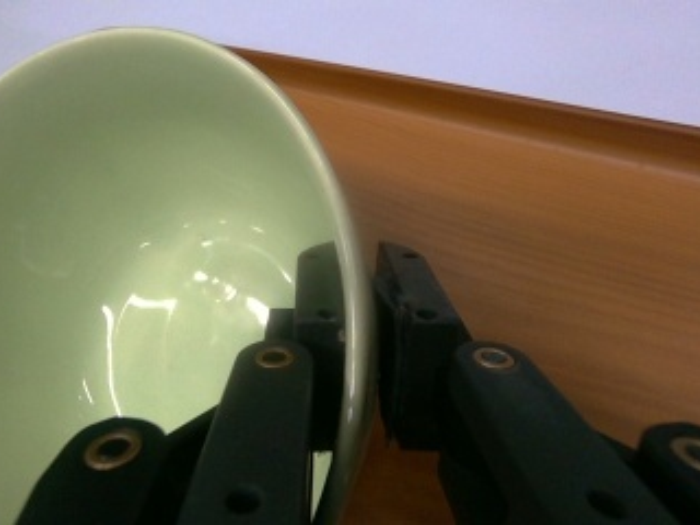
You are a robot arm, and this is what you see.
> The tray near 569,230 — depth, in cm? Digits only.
15.0
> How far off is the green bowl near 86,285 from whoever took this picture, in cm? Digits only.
17.0
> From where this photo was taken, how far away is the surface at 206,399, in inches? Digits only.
6.1
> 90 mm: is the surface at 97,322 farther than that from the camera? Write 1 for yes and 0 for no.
1
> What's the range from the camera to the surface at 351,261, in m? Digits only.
0.082
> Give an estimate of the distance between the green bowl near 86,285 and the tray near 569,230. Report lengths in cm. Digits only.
16.7
